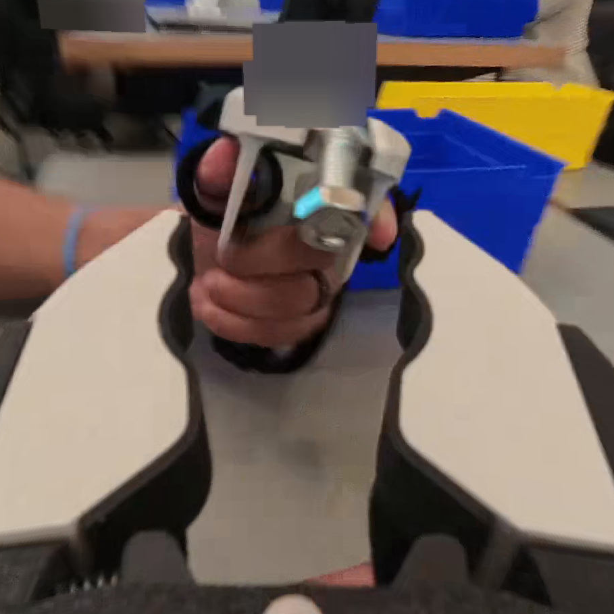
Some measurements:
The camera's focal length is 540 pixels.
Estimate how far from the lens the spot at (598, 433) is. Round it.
8 cm
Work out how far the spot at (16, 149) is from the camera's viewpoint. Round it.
318 cm
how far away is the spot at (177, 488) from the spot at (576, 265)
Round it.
49 cm
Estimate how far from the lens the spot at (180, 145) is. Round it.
53 cm
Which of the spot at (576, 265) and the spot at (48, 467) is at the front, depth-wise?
the spot at (48, 467)
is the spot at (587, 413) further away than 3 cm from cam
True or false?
true
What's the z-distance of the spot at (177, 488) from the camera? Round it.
7 cm
